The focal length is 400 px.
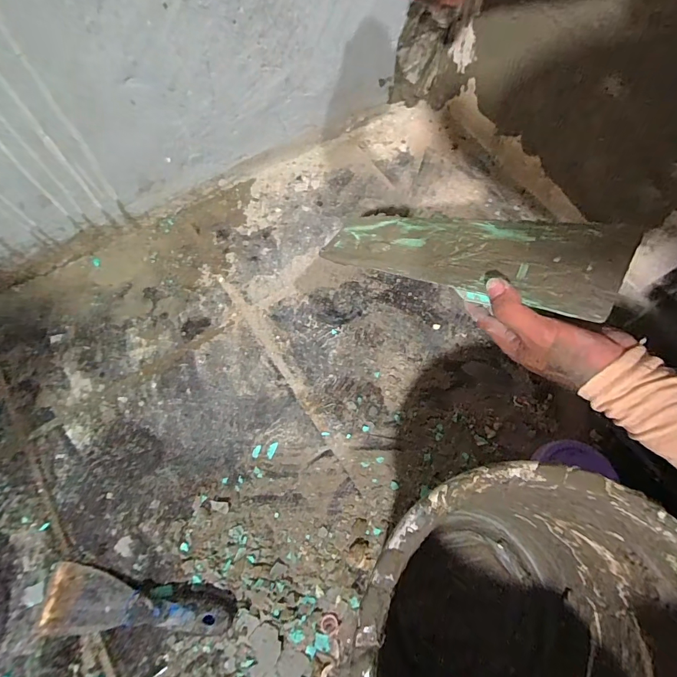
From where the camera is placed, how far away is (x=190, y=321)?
0.541 metres

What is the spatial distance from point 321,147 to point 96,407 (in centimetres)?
51.5

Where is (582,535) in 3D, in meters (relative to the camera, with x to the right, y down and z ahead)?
(0.205, 0.165, 0.333)

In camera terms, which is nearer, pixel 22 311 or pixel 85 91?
pixel 85 91

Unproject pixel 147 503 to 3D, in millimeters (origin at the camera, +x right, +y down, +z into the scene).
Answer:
(-218, 188, 452)

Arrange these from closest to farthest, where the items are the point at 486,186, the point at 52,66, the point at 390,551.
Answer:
the point at 390,551 → the point at 52,66 → the point at 486,186

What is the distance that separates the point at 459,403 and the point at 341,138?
476mm

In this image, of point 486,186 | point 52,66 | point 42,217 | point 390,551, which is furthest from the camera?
point 486,186

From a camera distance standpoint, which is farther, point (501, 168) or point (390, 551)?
point (501, 168)

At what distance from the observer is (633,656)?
12.57 inches

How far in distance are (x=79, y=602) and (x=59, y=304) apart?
1.200 ft

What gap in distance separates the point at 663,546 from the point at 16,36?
2.147 ft

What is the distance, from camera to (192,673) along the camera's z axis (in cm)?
38.9

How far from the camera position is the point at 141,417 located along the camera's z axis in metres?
0.489

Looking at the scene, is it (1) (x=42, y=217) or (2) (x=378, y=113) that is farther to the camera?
(2) (x=378, y=113)

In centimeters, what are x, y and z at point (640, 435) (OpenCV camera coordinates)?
(21.3, 6.8, 28.0)

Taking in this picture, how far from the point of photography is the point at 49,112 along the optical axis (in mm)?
409

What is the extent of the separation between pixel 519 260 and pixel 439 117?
471 millimetres

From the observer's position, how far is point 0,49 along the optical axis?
0.352 meters

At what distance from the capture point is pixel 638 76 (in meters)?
0.437

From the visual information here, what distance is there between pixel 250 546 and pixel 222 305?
0.305 m

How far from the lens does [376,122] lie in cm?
68.3

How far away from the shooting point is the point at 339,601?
414 millimetres
